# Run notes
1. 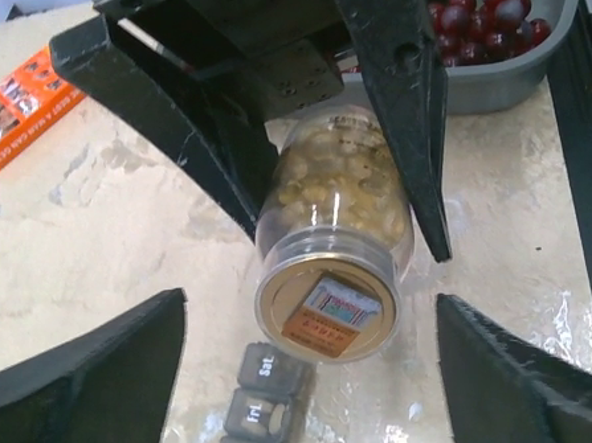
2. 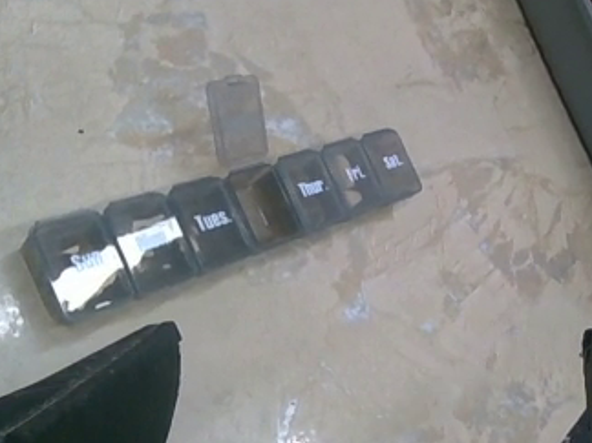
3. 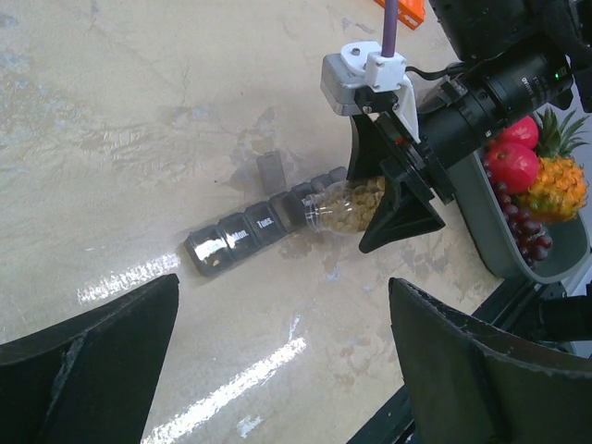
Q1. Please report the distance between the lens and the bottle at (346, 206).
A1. approximately 12.8 inches

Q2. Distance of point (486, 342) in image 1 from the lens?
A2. approximately 4.1 inches

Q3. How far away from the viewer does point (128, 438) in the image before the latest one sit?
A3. approximately 5.0 inches

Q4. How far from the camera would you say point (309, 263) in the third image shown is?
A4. approximately 14.5 inches

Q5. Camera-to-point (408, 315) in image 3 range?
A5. approximately 4.7 inches

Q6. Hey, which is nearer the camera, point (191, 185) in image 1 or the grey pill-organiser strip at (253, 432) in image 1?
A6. the grey pill-organiser strip at (253, 432) in image 1

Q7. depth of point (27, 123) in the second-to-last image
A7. approximately 12.3 inches

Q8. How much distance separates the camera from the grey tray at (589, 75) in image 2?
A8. approximately 19.5 inches

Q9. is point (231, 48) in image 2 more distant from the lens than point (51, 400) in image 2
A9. yes

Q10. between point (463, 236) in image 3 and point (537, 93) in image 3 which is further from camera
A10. point (463, 236) in image 3

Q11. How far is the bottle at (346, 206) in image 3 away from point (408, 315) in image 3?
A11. approximately 8.2 inches

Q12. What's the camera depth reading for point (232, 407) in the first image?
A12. approximately 12.4 inches

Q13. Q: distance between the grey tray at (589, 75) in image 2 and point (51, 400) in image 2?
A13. approximately 18.9 inches

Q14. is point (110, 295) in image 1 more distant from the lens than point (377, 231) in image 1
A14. yes

